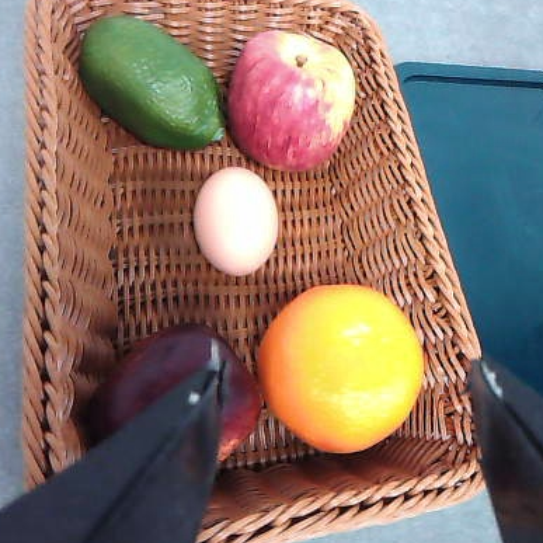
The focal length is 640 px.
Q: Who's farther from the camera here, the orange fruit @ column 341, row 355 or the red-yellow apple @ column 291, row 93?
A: the red-yellow apple
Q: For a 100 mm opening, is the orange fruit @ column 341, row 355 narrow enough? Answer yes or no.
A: yes
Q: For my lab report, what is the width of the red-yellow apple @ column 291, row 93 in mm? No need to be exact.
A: 67 mm
